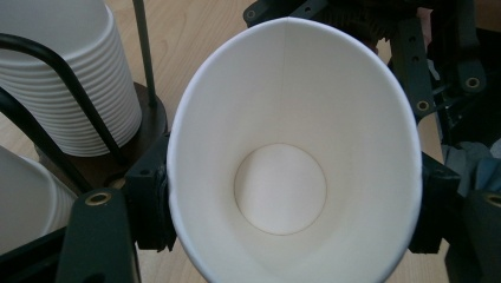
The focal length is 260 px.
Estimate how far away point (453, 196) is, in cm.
6.8
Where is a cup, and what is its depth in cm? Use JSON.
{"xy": [290, 153], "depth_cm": 13.6}
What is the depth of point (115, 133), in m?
0.202
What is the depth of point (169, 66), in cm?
29.3
